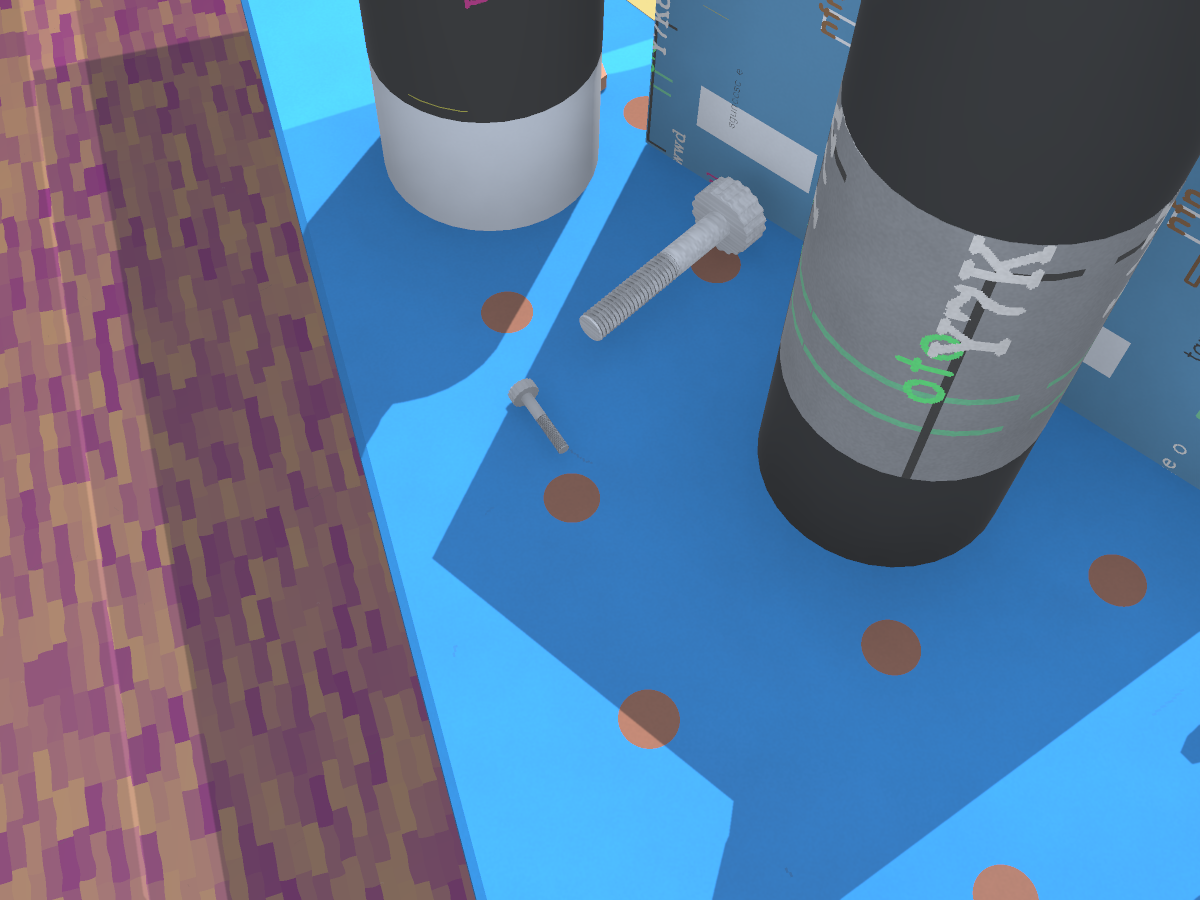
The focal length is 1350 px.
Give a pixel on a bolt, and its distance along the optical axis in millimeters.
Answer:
[715, 225], 349 millimeters

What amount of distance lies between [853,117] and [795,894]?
15.4 cm

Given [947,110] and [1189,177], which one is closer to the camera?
[947,110]

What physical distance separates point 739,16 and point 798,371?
0.317ft

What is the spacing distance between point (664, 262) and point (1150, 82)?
164 mm

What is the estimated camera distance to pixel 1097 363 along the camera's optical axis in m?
0.320

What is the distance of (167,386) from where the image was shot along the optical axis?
124.8cm

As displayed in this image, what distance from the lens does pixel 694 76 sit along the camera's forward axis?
0.348 meters

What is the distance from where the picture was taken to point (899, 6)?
0.666 feet

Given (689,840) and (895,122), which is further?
(689,840)

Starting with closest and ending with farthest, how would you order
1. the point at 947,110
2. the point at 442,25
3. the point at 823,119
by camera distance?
1. the point at 947,110
2. the point at 442,25
3. the point at 823,119

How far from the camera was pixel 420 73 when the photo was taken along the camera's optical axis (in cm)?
32.0

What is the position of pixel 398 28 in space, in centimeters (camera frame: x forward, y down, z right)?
(31.2, -9.7, -4.6)

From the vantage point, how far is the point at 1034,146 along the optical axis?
7.82 inches

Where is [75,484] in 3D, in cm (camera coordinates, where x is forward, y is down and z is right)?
(119.1, 3.0, -46.2)

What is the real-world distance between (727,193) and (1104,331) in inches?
3.88

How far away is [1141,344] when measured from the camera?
30.7cm

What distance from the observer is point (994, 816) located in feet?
0.932
